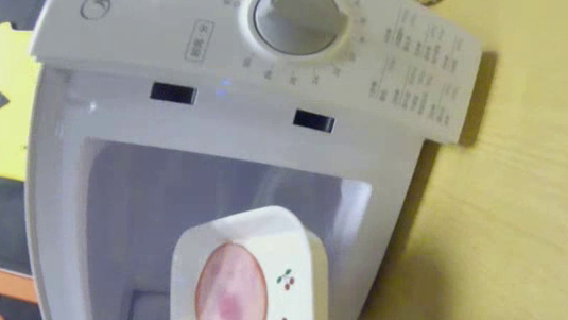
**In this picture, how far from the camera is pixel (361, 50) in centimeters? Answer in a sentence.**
It's 15.5 cm away.

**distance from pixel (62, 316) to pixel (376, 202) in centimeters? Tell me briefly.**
Close to 23.6 cm.

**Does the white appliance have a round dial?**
Yes, the white appliance has a round dial.

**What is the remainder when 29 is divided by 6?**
Five

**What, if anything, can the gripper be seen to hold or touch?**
Cannot be determined; no gripper is visible.

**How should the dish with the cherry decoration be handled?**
Keep it level and grip it gently.

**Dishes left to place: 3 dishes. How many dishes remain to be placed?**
There are 3 dishes left to place.

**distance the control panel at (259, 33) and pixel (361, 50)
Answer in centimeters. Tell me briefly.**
5.0 cm or so.

